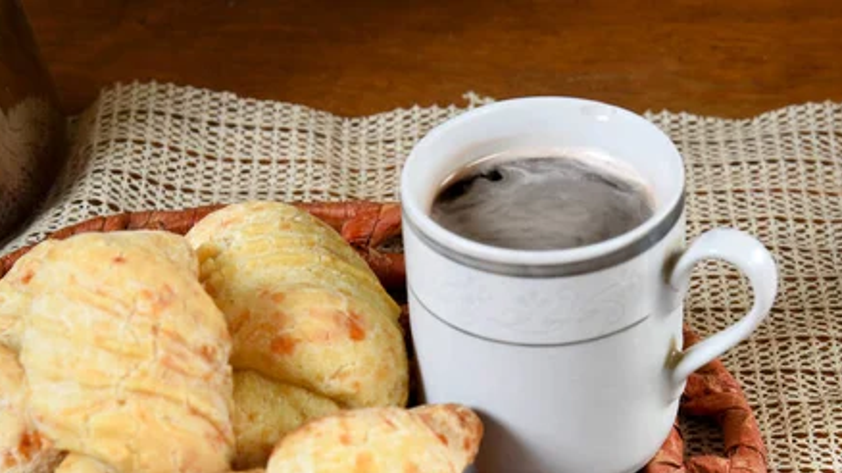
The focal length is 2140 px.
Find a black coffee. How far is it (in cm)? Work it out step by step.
Position in the image: (541, 202)
Edge pixels: (433, 202), (652, 202)
Span in the image = 652 - 433 = 219 px
Real span ≈ 5.8 cm
Depth = focal length * real span / span in the image = 2140 * 5.8 / 219 = 56.7 cm
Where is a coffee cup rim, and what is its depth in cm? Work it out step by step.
Position in the image: (541, 256)
Edge pixels: (400, 197), (683, 208)
Span in the image = sqrt((683 - 400)^2 + (208 - 197)^2) = 283 px
Real span ≈ 7.0 cm
Depth = focal length * real span / span in the image = 2140 * 7.0 / 283 = 52.9 cm
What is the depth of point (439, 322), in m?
0.553
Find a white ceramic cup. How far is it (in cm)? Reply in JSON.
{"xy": [562, 306], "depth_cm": 53.3}
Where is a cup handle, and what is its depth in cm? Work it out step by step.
Position in the image: (754, 273)
Edge pixels: (679, 387), (744, 233)
Span in the image = sqrt((744 - 679)^2 + (387 - 233)^2) = 167 px
Real span ≈ 4.3 cm
Depth = focal length * real span / span in the image = 2140 * 4.3 / 167 = 55.1 cm
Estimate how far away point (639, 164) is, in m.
0.569
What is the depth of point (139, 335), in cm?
53.0
